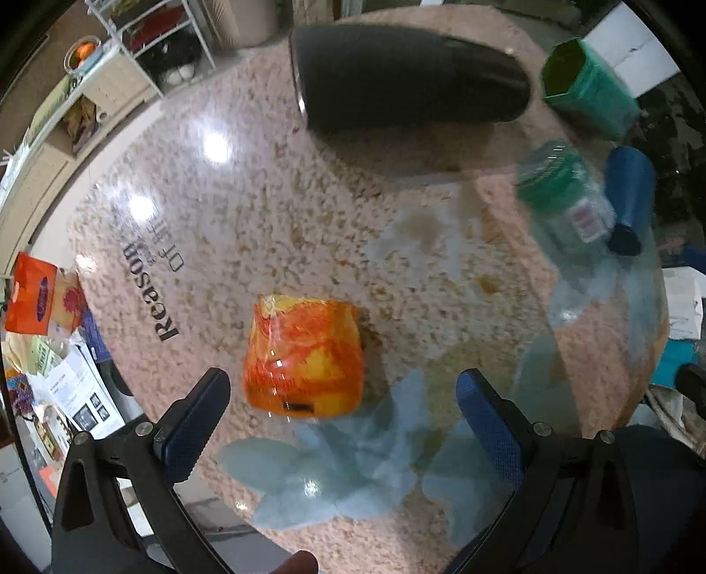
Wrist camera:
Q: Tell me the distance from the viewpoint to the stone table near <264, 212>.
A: Approximately 17.4cm.
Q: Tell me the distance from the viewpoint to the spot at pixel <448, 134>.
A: Approximately 18.1cm.
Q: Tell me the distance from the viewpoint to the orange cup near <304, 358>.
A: Approximately 11.4cm.
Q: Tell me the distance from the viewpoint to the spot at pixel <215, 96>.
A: Approximately 17.0cm.
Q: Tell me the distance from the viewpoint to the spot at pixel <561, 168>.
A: Approximately 12.6cm.
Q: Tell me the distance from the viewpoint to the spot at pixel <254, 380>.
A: Approximately 11.6cm.
